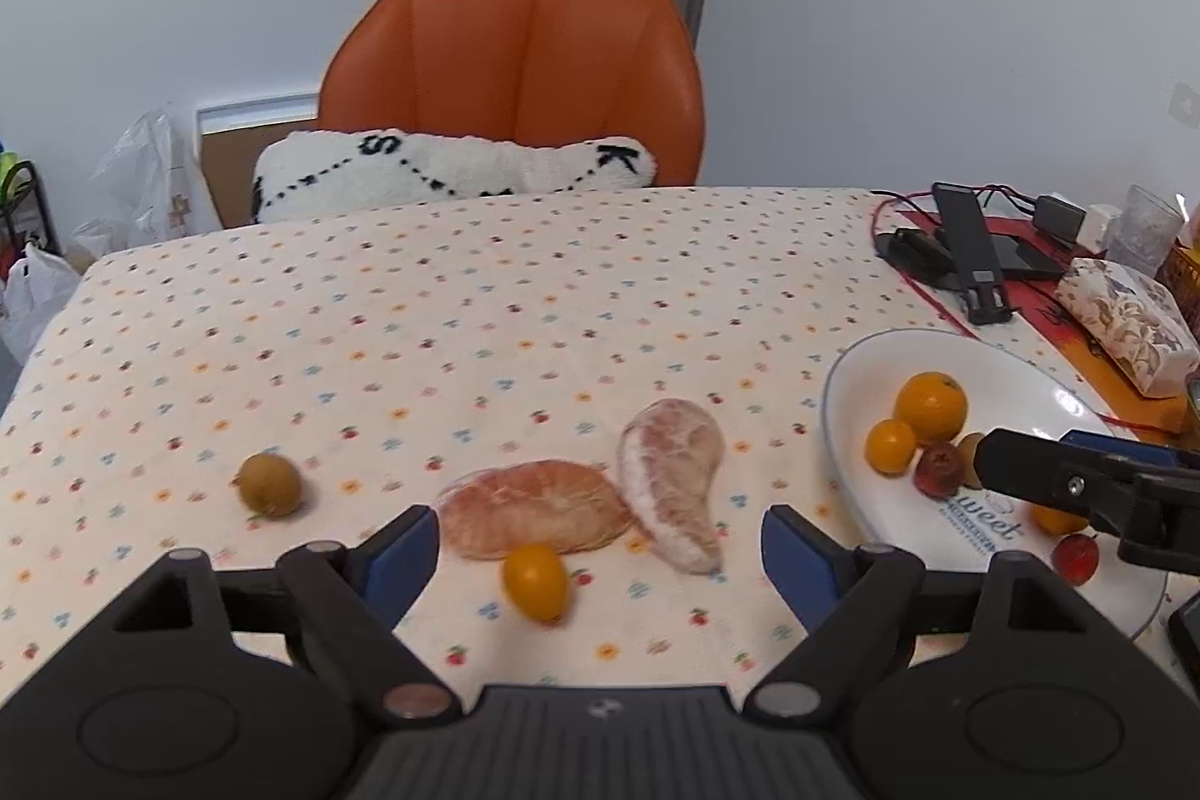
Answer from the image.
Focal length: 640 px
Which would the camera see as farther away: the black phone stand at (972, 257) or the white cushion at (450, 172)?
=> That would be the white cushion.
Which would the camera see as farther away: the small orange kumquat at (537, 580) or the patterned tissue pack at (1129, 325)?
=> That would be the patterned tissue pack.
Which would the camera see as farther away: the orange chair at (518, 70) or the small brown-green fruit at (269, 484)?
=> That would be the orange chair.
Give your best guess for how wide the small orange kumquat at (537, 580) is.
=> About 2.4 cm.
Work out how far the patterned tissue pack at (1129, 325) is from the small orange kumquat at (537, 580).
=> Around 50.4 cm.
